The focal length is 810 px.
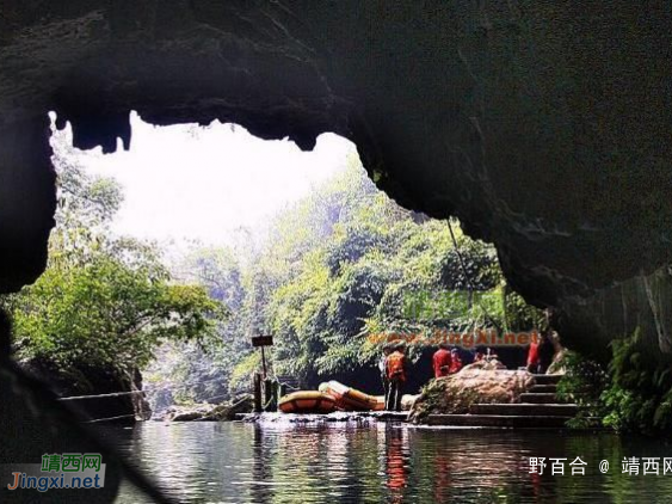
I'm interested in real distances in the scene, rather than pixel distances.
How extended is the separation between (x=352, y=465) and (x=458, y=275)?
18066mm

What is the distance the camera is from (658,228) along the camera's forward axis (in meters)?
8.02

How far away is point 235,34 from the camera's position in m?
8.43

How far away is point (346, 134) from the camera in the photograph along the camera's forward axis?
11968 mm

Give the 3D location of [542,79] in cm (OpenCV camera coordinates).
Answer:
(180, -150, 707)

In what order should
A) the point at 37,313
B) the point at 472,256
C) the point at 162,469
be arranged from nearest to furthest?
the point at 162,469
the point at 37,313
the point at 472,256

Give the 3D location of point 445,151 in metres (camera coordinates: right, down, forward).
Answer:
(1.33, -1.22, 9.83)

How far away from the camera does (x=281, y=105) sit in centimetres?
1092

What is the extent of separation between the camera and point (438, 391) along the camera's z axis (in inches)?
592

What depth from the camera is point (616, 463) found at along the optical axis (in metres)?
7.21

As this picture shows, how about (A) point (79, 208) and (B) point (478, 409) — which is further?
(A) point (79, 208)

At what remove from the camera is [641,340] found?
10099 mm

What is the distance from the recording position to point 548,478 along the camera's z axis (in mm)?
6552

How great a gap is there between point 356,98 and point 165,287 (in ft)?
38.2

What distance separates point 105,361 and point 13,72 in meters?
11.6

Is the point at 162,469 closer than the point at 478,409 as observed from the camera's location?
Yes

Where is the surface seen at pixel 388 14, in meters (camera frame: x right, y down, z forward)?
(0.48, -2.15, 7.38)

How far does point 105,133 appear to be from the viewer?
35.9 ft

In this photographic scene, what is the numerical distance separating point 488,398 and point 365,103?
6638 mm

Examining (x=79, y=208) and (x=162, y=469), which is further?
(x=79, y=208)

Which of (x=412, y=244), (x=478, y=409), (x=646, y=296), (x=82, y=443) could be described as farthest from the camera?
(x=412, y=244)

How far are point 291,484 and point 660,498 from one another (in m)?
2.68

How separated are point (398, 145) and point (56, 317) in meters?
10.9
